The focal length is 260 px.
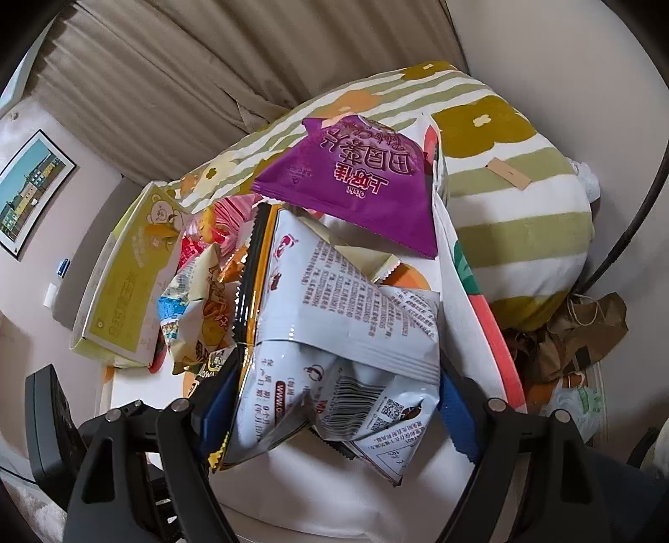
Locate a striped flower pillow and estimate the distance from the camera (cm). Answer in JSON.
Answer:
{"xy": [523, 201], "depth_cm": 33.6}

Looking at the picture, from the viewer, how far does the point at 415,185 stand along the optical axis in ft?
0.524

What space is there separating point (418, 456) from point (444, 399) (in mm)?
62

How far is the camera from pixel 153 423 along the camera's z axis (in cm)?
5.9

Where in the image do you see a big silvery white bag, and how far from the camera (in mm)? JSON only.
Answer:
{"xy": [347, 334], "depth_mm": 82}

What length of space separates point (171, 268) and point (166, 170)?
150.2cm

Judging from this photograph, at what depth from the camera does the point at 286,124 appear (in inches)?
37.93

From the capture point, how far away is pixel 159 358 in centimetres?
30.3

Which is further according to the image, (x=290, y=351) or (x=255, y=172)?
(x=255, y=172)

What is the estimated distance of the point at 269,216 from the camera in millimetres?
108

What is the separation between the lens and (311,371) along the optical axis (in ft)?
0.257

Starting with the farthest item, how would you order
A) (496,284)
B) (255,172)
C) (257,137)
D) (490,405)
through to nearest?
(257,137) → (255,172) → (496,284) → (490,405)

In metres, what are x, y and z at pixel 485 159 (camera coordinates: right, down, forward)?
(0.305, -0.250, 0.404)

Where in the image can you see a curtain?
(188, 84)

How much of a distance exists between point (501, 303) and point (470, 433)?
1.262ft

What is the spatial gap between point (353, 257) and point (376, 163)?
0.068 meters

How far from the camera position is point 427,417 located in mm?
83

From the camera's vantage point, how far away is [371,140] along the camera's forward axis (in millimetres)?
159

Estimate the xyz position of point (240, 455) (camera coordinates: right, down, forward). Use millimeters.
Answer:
(-35, 64, 75)

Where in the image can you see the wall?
(87, 184)

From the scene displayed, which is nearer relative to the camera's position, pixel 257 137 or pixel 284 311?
pixel 284 311
